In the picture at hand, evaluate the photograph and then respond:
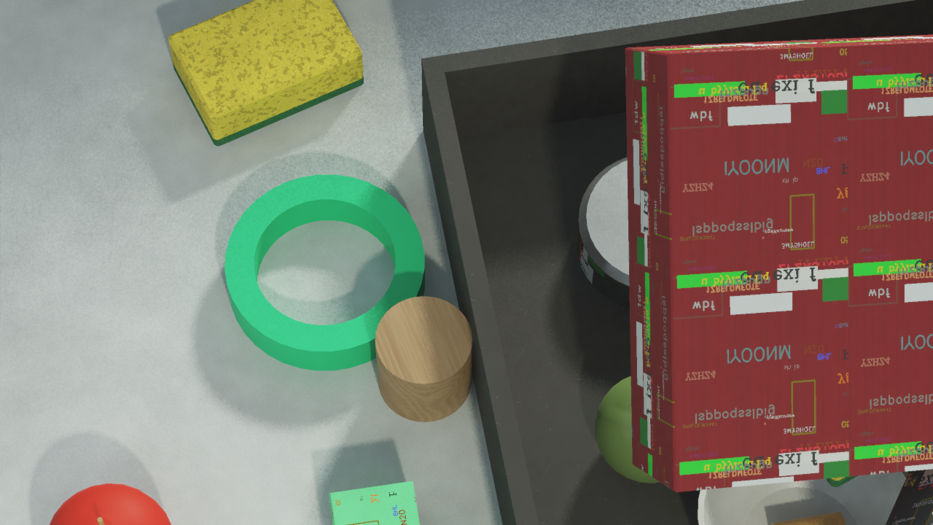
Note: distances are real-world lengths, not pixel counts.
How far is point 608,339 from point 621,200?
0.075 m

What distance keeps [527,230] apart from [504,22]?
0.451ft

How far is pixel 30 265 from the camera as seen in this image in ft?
4.467

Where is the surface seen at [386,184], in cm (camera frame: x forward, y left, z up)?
(138.5, 4.4, 4.3)

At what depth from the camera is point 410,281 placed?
133.1 centimetres

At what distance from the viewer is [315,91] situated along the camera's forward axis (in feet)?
4.577

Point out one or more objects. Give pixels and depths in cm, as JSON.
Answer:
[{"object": "cylinder", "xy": [424, 359], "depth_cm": 128.3}, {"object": "sponge", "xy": [264, 63], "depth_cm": 138.2}]

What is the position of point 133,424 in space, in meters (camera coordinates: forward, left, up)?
(1.318, 0.176, -0.085)

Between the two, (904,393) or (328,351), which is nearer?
(904,393)

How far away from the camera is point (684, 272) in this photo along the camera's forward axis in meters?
1.128

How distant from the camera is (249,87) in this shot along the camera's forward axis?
1375 mm

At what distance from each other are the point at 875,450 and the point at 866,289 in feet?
0.250

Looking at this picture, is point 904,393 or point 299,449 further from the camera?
point 299,449

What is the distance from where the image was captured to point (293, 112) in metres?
1.403

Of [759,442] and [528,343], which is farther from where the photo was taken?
[528,343]

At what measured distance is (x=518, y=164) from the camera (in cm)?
138.8

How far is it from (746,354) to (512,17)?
14.27 inches

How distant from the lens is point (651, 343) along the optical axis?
1158 millimetres
